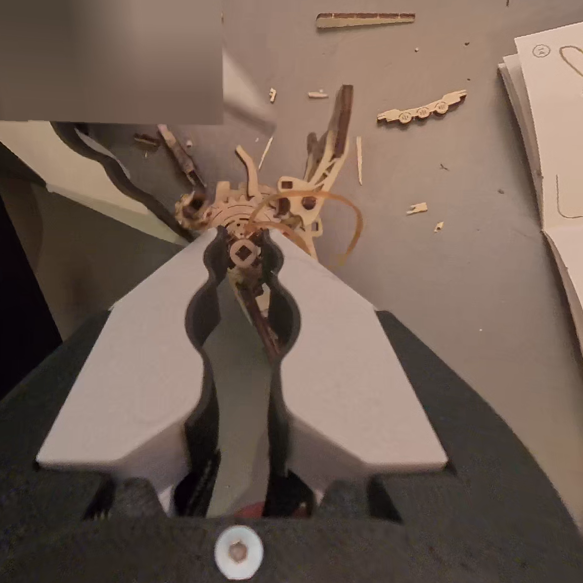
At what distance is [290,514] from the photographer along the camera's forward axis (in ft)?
0.571

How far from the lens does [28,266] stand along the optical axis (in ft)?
0.761

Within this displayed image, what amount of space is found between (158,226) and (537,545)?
0.153 metres

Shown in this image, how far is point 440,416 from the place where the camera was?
76mm

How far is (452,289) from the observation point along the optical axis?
0.187 metres

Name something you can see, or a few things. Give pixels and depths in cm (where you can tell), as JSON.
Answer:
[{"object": "tapered wooden strip", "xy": [364, 19], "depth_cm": 22.4}, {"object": "loose tan rubber band", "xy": [331, 206]}, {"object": "model", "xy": [262, 210], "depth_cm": 14.7}]

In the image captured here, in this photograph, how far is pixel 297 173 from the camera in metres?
0.213

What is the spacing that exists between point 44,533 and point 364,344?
63mm

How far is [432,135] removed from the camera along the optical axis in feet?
0.675

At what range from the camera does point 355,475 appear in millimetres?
67

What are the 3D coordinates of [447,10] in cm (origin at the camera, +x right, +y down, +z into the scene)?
(8.1, -15.0, 22.1)

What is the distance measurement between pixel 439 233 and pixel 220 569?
17.3 centimetres

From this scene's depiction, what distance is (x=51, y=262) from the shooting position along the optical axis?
0.227m

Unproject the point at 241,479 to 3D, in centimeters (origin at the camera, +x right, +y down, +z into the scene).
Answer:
(-2.4, 8.2, 18.2)
